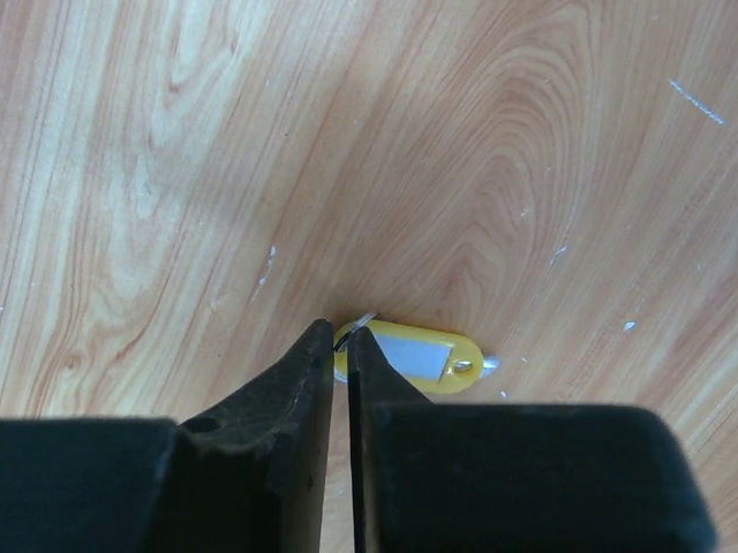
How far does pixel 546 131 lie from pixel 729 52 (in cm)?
5.3

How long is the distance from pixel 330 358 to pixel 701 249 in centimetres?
12.3

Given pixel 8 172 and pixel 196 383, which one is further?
pixel 196 383

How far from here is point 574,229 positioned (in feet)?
0.49

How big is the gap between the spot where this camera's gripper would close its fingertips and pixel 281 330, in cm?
1.8

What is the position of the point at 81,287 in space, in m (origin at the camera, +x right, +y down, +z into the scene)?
(-0.082, 0.003, 0.139)

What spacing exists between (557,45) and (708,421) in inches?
6.02

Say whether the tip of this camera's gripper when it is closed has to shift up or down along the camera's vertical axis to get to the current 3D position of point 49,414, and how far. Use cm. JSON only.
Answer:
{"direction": "down", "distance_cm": 2.7}

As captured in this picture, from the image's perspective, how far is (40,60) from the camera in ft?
0.38

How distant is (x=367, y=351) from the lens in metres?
0.12

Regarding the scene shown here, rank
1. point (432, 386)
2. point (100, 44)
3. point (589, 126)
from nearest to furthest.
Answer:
point (100, 44) → point (589, 126) → point (432, 386)

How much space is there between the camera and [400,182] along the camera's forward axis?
13.8cm

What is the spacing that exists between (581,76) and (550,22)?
0.055 feet

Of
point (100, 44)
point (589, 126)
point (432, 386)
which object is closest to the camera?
point (100, 44)

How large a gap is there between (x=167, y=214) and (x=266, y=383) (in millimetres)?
63

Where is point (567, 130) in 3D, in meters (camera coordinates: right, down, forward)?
(0.055, -0.041, 0.138)

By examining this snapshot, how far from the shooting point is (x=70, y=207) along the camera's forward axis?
0.426 ft

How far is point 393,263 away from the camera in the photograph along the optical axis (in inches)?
5.82

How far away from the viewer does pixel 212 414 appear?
0.08 metres

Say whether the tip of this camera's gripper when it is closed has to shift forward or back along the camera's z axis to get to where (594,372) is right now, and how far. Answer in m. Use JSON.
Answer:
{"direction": "forward", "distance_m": 0.024}

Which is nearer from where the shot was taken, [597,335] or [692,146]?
[692,146]

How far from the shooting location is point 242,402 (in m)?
0.09

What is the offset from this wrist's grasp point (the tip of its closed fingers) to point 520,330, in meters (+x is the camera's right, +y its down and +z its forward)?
(0.058, 0.000, 0.013)

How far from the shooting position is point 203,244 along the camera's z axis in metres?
0.14

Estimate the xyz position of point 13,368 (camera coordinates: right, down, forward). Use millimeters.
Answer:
(-108, 28, 146)

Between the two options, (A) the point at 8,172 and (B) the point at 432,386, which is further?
(B) the point at 432,386

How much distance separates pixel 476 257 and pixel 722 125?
7.9 cm
